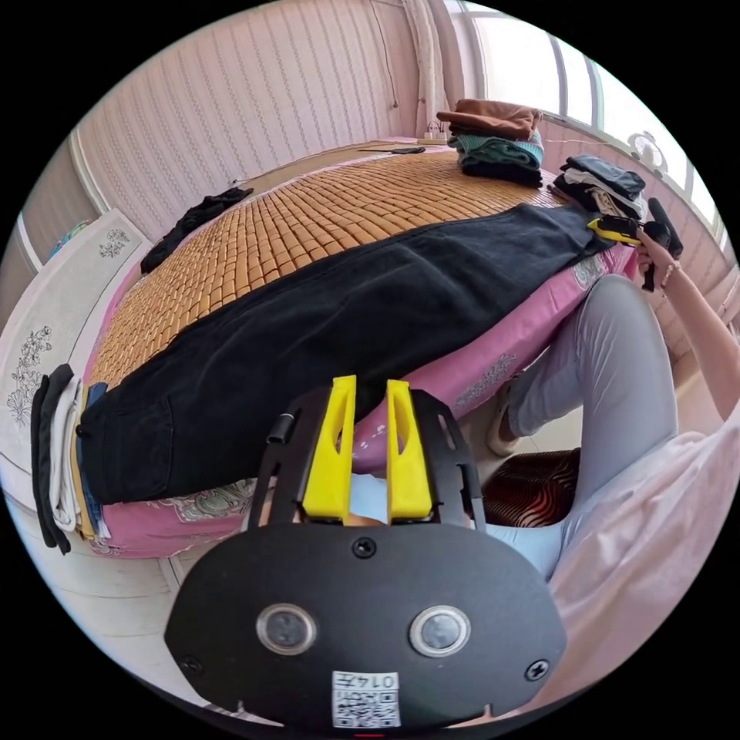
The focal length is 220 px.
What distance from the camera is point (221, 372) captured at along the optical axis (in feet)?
0.737

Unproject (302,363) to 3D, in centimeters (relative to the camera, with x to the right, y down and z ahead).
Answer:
(-7.9, -1.6, 23.0)

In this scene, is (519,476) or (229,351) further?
(519,476)

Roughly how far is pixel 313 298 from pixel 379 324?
103 millimetres

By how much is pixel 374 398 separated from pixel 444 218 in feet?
1.333

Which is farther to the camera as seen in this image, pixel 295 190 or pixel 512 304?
pixel 295 190

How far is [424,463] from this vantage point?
2.96 inches

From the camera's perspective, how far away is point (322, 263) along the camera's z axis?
302mm

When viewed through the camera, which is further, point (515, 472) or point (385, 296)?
point (515, 472)

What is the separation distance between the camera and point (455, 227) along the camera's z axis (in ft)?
1.011

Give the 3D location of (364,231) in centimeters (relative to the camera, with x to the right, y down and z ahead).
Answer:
(-1.8, -29.0, 37.4)

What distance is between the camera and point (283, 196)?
2.143 feet

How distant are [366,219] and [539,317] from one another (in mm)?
401

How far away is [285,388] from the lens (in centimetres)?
22.0

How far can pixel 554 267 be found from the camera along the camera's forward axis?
0.261m

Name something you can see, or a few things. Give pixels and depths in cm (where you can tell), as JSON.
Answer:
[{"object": "woven bamboo mat", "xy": [308, 223], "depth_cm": 44.6}, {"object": "dark garment", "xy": [196, 223]}]

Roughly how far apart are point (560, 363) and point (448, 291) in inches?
17.57

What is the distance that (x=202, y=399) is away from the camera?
0.211m
